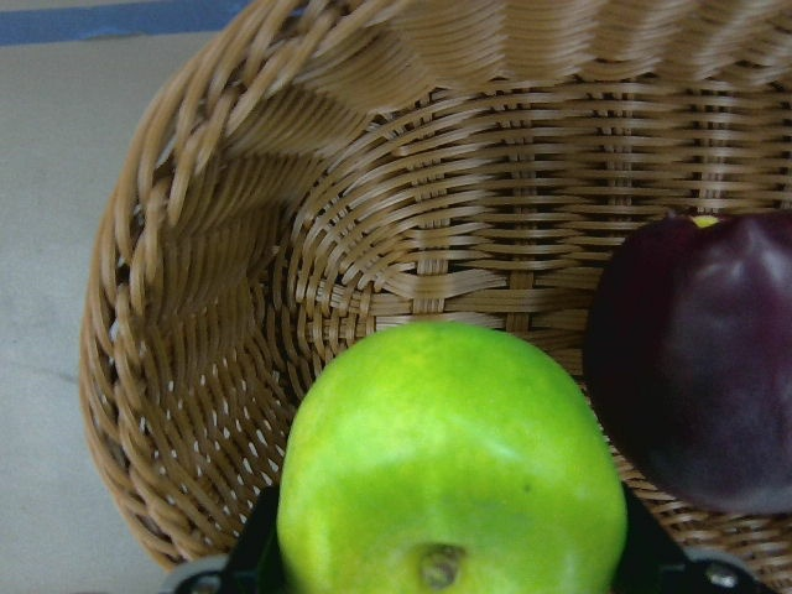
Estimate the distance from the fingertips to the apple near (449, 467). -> 4.1 centimeters.
